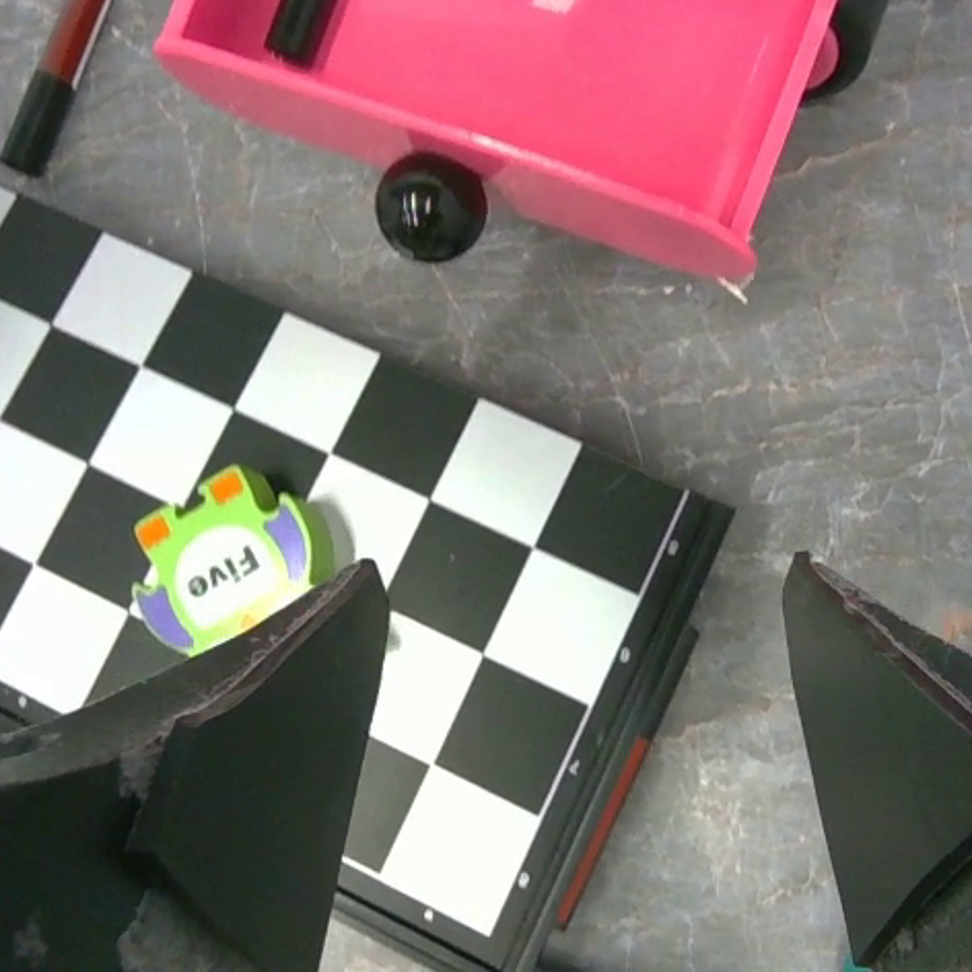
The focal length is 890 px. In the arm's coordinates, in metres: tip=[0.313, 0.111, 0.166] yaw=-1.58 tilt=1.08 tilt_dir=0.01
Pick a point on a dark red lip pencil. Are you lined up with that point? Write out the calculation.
Dark red lip pencil: at (29, 143)
Spot straight below the gripper: (608, 613)
Offset right in the picture ≈ -0.218 m
Offset up in the picture ≈ 0.178 m
Picture right, in the arm's axes = (cos(yaw), sin(yaw)) = (cos(-1.58), sin(-1.58)) = (-0.009, -1.000)
Picture up, in the arm's axes = (-sin(yaw), cos(yaw)) = (1.000, -0.009)
Move = offset right × picture right + offset up × picture up = -0.218 × (-0.009, -1.000) + 0.178 × (1.000, -0.009) = (0.180, 0.216) m
Target = tip + move = (0.313, 0.111) + (0.180, 0.216) = (0.493, 0.327) m
Length of the move = √(0.180² + 0.216²) = 0.281 m
Lined up (within 0.02 m)? 0.281 ≥ 0.02, so no
